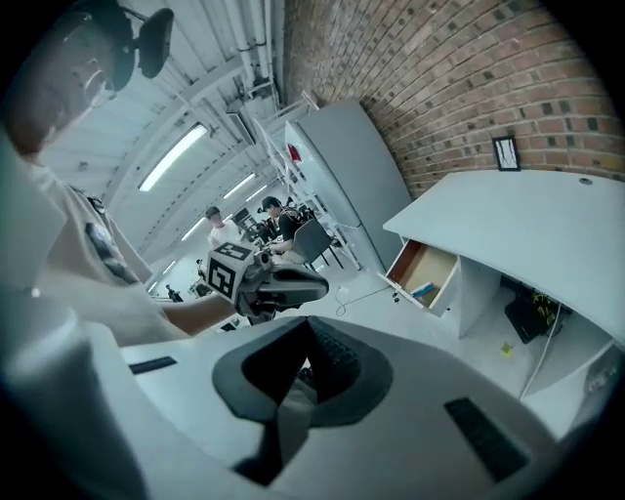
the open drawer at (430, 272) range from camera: 0.59 m
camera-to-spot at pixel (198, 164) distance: 2.43 m
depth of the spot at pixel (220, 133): 2.06 m
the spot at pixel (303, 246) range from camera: 1.58 m
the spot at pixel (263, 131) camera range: 1.26 m
